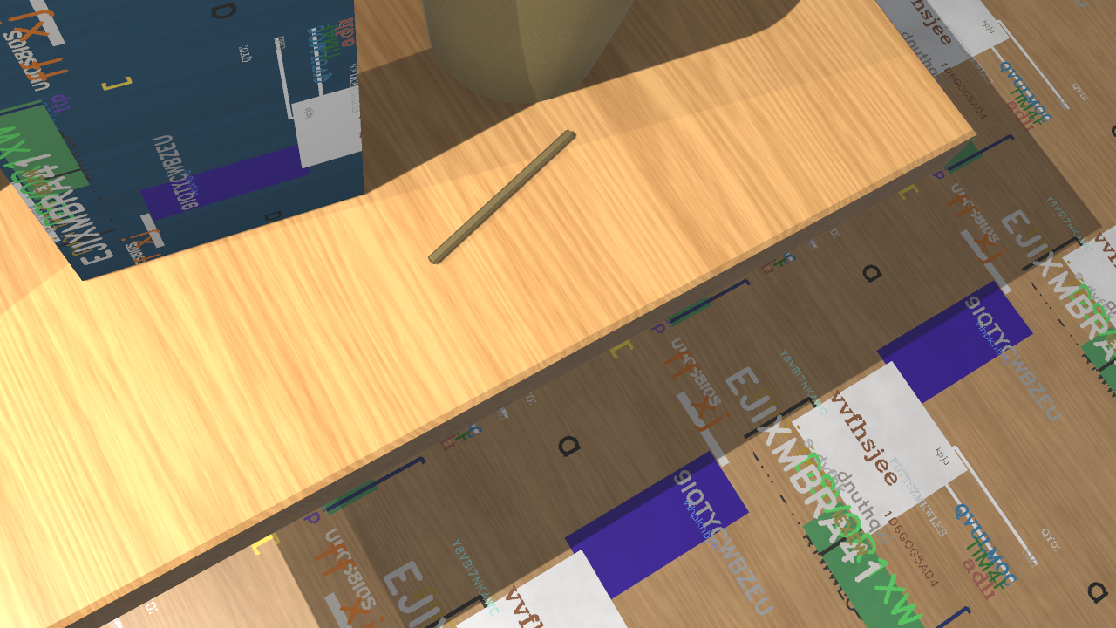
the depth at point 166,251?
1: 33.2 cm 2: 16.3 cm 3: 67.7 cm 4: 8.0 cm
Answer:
1
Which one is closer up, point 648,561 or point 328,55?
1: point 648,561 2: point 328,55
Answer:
2
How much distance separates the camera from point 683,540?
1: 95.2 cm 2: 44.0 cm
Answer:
1
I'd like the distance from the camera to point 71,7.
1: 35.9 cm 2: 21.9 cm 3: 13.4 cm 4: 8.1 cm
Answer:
2
